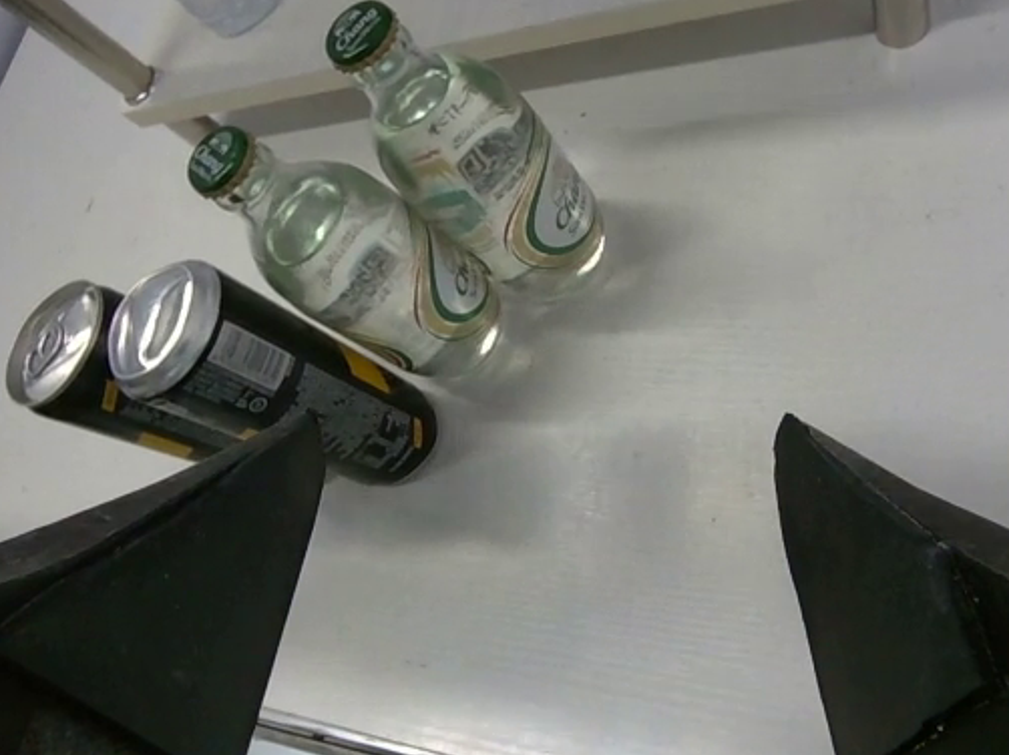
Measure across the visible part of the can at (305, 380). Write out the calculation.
Real size ≈ 14.8 cm
Endpoints: (118, 311), (436, 429)
Apparent size = √((436 - 118)² + (429 - 311)²) = 339 px
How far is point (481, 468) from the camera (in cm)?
38.1
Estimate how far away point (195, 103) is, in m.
0.492
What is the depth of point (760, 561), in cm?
31.3
